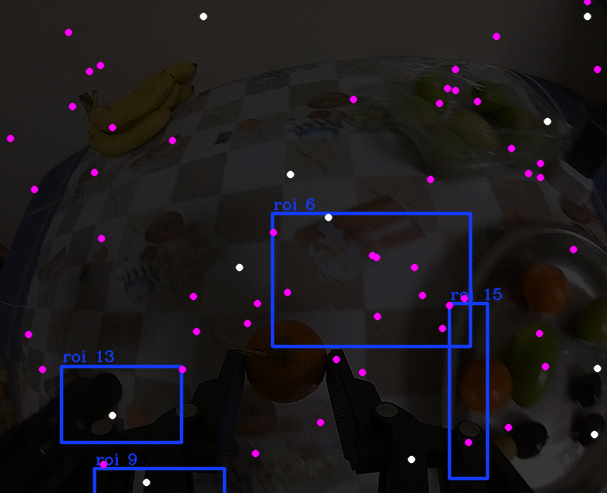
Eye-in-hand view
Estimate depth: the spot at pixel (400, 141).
10.3 inches

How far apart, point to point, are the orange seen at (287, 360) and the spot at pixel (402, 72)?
11.3 inches

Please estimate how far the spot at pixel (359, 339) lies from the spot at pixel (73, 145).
27.5 inches

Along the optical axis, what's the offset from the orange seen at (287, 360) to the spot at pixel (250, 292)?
4.5 inches

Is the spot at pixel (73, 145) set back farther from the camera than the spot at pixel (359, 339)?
Yes

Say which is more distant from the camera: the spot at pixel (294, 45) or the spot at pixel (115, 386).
The spot at pixel (294, 45)

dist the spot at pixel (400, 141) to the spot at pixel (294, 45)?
9.6 inches

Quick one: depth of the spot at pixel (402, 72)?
9.5 inches

